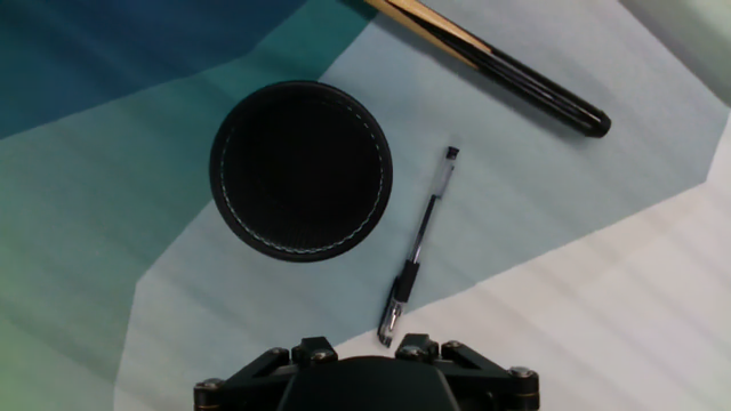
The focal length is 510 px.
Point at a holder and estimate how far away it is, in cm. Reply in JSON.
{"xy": [299, 169], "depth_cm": 34.8}
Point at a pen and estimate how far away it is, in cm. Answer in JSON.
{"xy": [417, 247], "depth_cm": 36.6}
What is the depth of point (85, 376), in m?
0.366
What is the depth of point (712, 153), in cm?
37.2
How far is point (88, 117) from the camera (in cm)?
33.6
